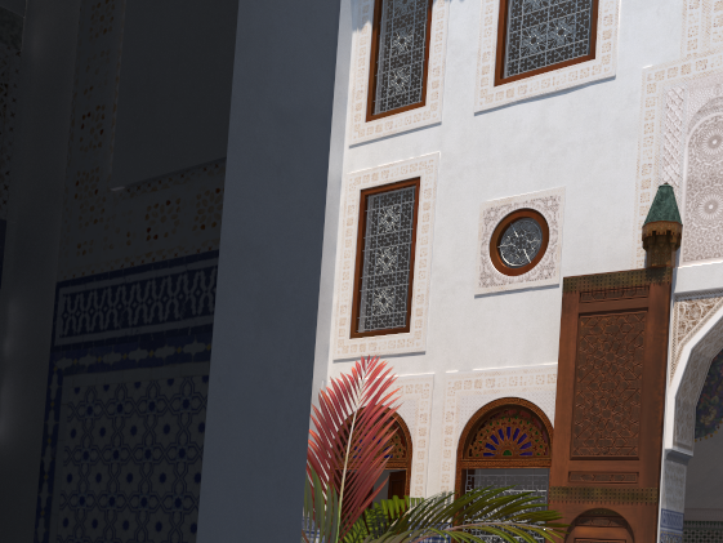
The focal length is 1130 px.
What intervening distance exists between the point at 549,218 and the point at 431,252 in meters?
0.80

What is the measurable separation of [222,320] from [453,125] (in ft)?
20.5

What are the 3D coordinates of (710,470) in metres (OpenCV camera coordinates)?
(2.44, 1.38, 8.00)

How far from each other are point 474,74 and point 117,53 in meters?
5.83

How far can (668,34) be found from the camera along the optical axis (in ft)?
21.2

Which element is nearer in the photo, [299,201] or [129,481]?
[299,201]

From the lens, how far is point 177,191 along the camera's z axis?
1399 mm

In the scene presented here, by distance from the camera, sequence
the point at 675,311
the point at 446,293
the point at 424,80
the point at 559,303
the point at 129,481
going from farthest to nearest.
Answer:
the point at 424,80 > the point at 446,293 > the point at 559,303 > the point at 675,311 > the point at 129,481

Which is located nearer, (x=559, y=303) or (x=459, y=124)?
(x=559, y=303)

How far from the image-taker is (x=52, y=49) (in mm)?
1669

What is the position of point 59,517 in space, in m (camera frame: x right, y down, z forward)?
(-0.39, 0.31, 1.40)

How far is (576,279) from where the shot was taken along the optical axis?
20.6 ft

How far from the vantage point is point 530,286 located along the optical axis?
657 cm

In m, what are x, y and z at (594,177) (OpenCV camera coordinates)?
(1.26, -0.48, 6.51)

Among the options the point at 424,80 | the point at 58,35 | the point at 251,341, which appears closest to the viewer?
the point at 251,341

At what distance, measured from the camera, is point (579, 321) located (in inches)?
244

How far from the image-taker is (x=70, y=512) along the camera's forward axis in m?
1.39

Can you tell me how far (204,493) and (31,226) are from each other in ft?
2.31

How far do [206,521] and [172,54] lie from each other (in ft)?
2.13

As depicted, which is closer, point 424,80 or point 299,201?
point 299,201

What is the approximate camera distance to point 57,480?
1.42m

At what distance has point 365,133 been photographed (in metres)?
7.66

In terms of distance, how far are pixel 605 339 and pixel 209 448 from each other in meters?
5.23
